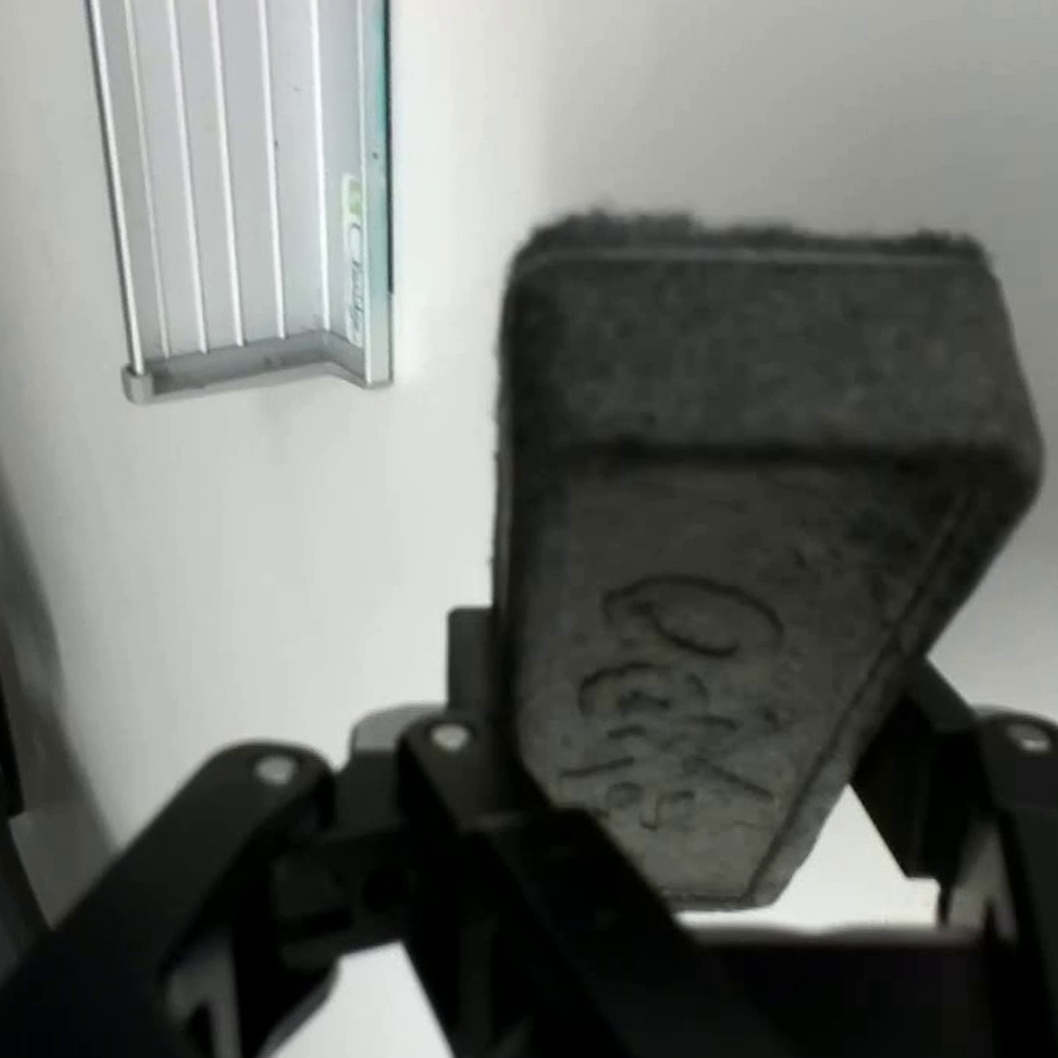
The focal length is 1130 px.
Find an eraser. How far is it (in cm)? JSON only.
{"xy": [763, 354], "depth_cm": 10.1}
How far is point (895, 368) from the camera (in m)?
0.101
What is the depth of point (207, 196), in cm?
31.9
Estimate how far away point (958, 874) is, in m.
0.124
